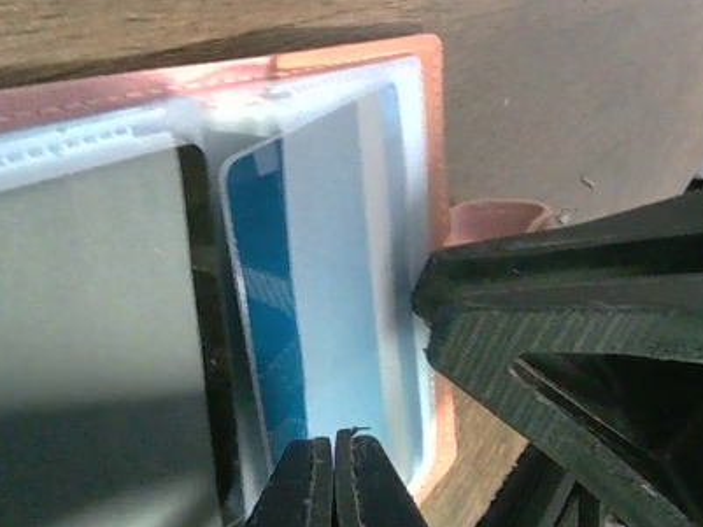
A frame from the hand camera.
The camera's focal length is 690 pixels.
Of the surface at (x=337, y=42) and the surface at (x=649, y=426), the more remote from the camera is the surface at (x=649, y=426).
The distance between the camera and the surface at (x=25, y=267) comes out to 2.5 inches.
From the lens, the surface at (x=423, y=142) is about 5.4 inches away.
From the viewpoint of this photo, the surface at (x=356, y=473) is 3.1 inches away.
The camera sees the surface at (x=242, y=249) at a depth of 3.5 inches.
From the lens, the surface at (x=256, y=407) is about 3.8 inches away.
